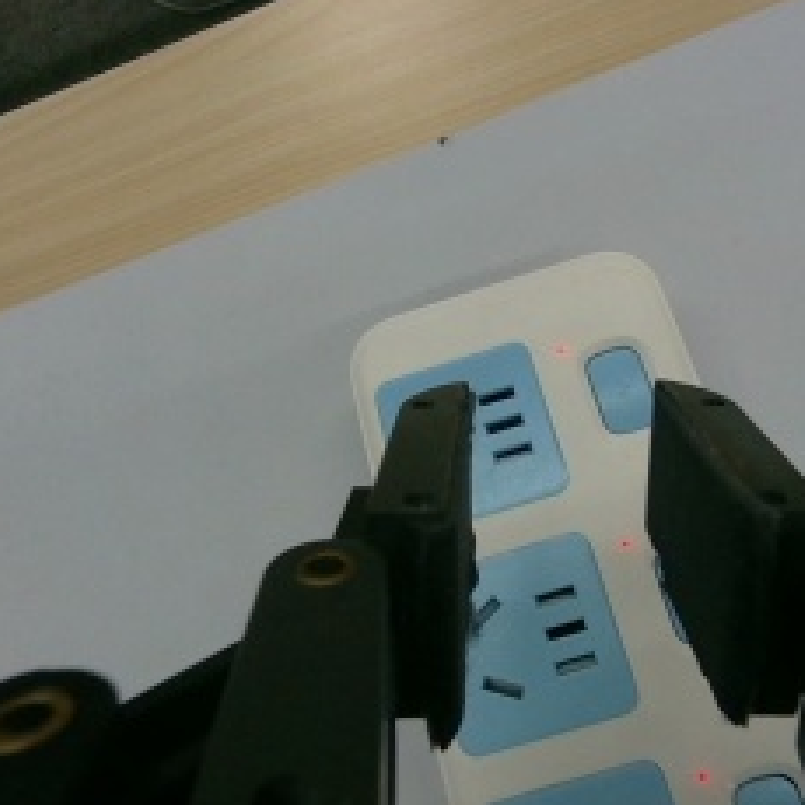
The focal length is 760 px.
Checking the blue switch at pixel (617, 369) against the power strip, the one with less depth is the power strip.
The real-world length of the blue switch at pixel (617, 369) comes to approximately 18 millimetres.
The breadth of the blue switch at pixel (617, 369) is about 12 millimetres.
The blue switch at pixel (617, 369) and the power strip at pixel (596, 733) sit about 71 millimetres from each other.
